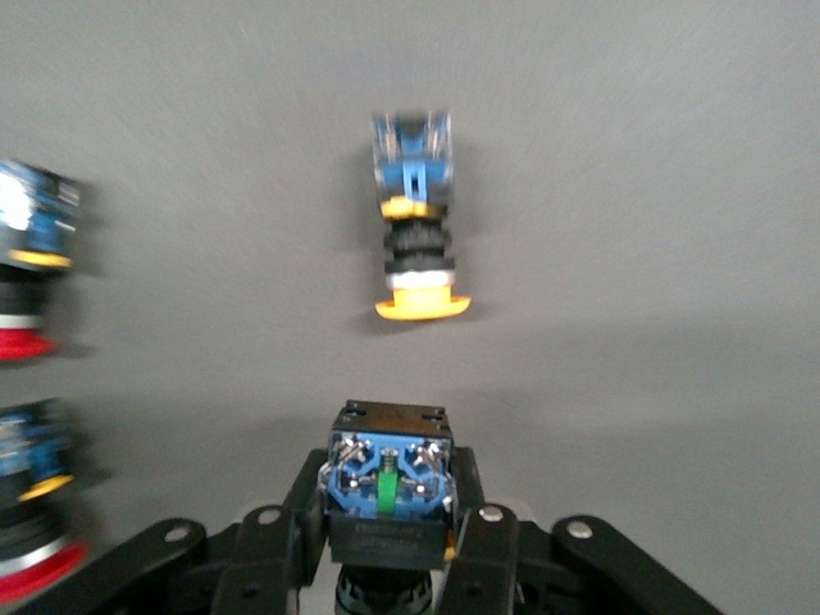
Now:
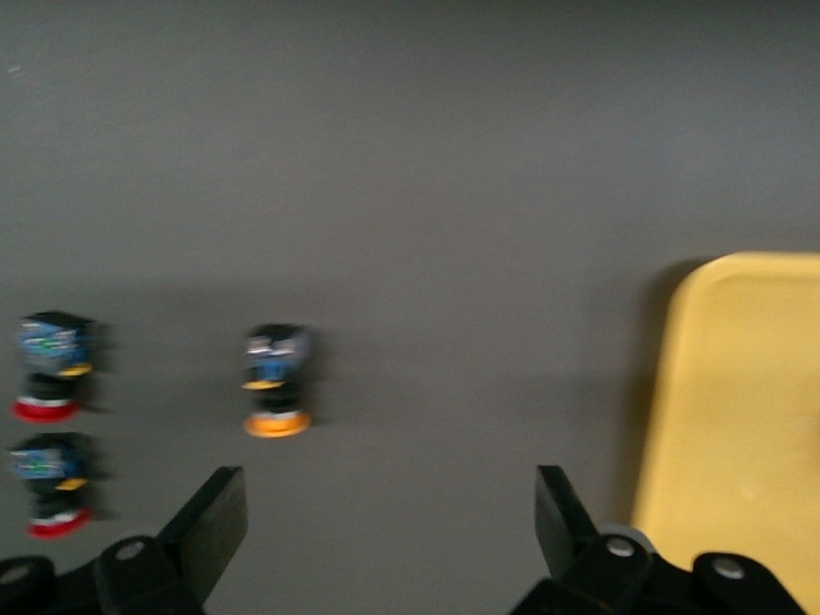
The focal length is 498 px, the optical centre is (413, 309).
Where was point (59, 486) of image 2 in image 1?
[25, 493]
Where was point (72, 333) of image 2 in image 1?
[32, 186]
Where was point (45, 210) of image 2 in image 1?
out of view
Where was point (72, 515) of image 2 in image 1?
[49, 554]
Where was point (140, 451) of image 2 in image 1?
[167, 415]
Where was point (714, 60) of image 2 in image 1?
out of view
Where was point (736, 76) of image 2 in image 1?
out of view
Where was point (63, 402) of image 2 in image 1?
[23, 322]
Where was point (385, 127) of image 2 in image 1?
out of view
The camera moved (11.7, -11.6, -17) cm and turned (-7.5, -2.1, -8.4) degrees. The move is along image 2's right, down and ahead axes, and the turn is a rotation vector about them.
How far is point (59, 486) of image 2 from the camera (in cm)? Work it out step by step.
Match in image 1: (25, 493)
Lens distortion: small
Corrected for the turn = (25, 493) rotated by (7.5, 2.1, 8.4) degrees = (48, 365)
Parallax in y = 365 - 486 = -121 px
Pixels from centre = 365 - 309 = 56 px
Depth = (focal length * move down - pixels from centre * move ahead) / parallax = (498 * (-11.6) - 56 * (-17)) / (-121) = (-5776.8 - (-952)) / (-121) = -4824.8 / (-121) = 39.9 cm
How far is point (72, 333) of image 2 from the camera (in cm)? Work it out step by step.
Match in image 1: (32, 186)
Lens distortion: small
Corrected for the turn = (32, 186) rotated by (7.5, 2.1, 8.4) degrees = (69, 63)
Parallax in y = 63 - 333 = -270 px
Pixels from centre = 63 - 309 = -246 px
Depth = (focal length * move down - pixels from centre * move ahead) / parallax = (498 * (-11.6) - (-246) * (-17)) / (-270) = (-5776.8 - 4182) / (-270) = -9958.8 / (-270) = 36.9 cm
